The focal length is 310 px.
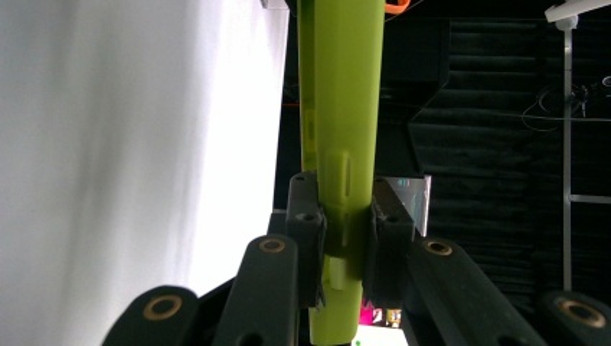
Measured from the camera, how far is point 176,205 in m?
0.183

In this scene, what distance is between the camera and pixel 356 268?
0.089 m

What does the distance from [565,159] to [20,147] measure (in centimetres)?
218.4

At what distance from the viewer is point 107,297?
5.19 inches

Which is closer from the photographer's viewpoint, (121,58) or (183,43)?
(121,58)

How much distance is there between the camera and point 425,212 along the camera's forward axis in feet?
4.761

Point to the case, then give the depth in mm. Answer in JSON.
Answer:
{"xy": [339, 144], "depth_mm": 77}

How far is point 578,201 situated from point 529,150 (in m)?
0.360

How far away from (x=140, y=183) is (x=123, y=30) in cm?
6.7

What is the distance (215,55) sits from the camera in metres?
0.223

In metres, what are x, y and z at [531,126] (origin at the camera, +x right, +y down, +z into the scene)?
(1.277, -0.265, 1.761)

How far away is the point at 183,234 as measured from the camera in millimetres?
194

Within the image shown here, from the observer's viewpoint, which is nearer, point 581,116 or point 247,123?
point 247,123

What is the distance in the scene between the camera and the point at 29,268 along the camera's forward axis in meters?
0.098

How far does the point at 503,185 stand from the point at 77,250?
2034mm

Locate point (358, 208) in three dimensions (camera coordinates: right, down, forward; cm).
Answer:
(1.4, 0.9, 8.3)

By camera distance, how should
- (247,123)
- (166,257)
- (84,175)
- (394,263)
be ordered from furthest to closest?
(247,123) → (166,257) → (84,175) → (394,263)

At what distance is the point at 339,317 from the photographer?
9.4 cm
